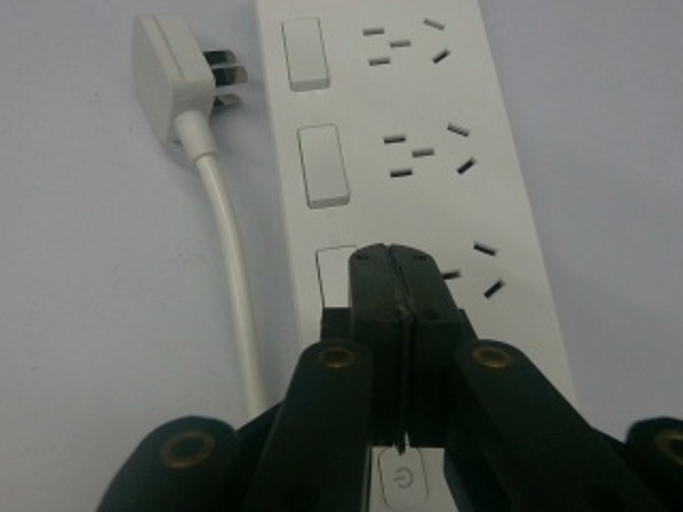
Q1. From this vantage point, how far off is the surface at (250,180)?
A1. Approx. 7.2 in

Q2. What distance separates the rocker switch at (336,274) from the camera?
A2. Approx. 6.0 in

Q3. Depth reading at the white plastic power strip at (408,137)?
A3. Approx. 6.4 in

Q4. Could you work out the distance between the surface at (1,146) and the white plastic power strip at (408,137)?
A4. Approx. 6.3 in

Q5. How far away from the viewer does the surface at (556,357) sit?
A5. Approx. 5.8 in

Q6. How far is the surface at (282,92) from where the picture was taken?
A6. Approx. 6.5 in

